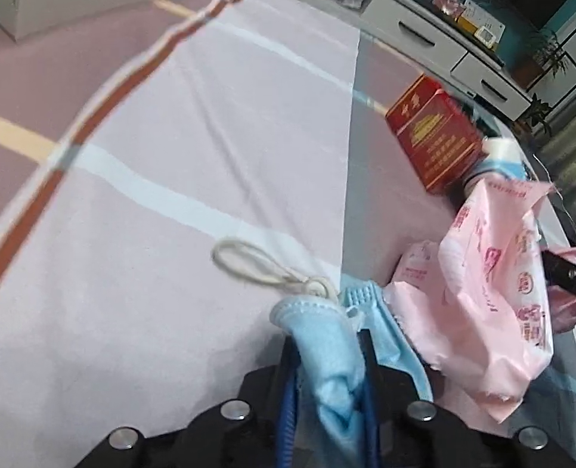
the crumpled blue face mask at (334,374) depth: 3.5 inches
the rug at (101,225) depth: 5.5 inches
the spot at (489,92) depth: 72.2 inches
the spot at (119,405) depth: 4.1 inches
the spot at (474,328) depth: 4.5 inches
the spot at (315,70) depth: 12.0 inches
